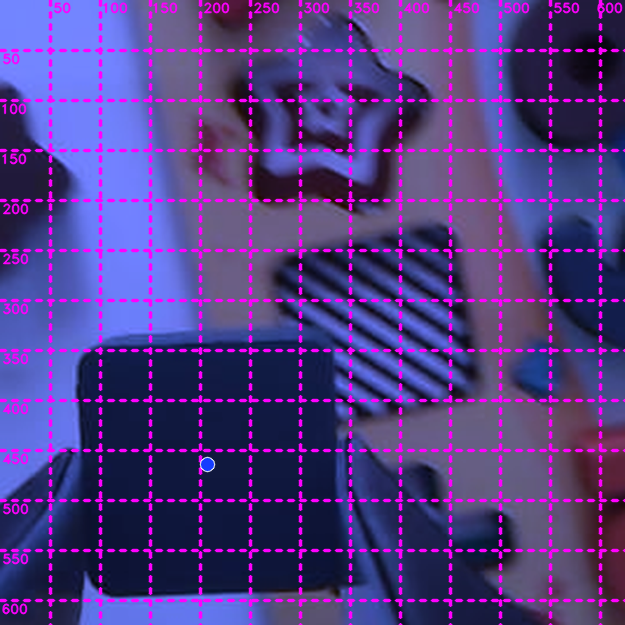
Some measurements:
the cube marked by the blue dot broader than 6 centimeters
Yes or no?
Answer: no
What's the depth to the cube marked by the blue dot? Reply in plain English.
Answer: 13.4 centimeters, roughly.
